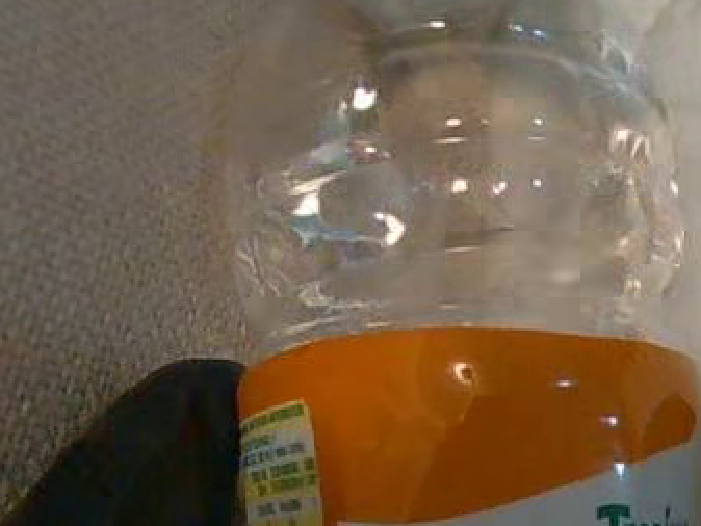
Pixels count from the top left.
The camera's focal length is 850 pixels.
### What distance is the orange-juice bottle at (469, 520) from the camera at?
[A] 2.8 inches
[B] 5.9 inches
A

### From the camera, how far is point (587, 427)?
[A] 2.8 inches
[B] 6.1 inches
A

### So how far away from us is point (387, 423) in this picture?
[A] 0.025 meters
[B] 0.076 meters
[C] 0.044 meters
B

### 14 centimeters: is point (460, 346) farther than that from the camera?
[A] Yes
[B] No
B

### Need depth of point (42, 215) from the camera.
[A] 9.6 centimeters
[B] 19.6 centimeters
A

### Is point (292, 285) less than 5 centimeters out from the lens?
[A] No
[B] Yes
A

